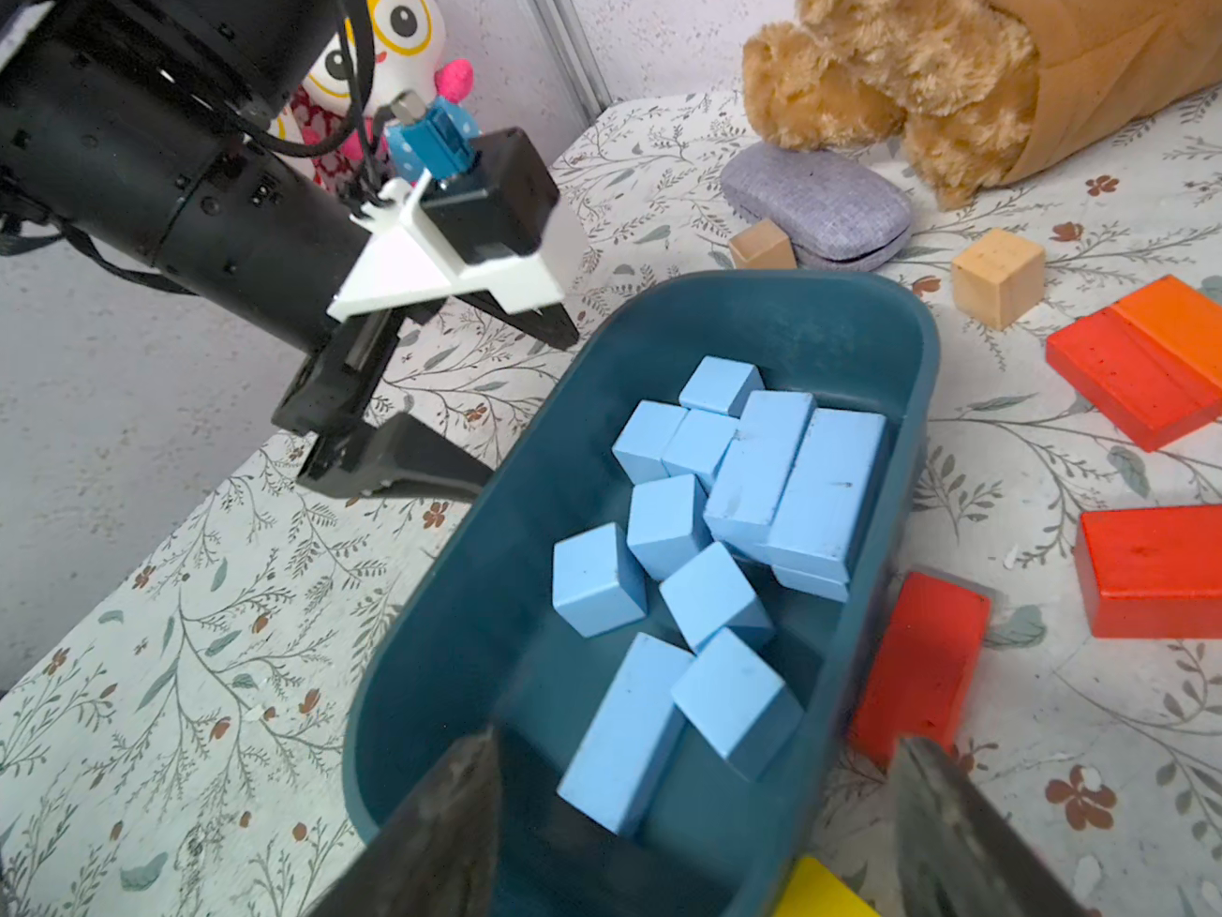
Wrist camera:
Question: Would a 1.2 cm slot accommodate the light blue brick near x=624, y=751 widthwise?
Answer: no

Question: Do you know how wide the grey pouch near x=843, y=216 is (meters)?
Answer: Looks like 0.058 m.

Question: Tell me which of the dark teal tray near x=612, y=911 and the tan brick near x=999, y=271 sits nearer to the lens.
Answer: The dark teal tray sits closer.

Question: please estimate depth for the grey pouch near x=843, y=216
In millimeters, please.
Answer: It's roughly 348 mm from the lens.

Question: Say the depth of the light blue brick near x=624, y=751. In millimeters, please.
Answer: Its depth is about 217 mm.

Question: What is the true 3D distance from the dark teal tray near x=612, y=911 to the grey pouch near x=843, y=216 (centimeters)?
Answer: ~31.1 cm

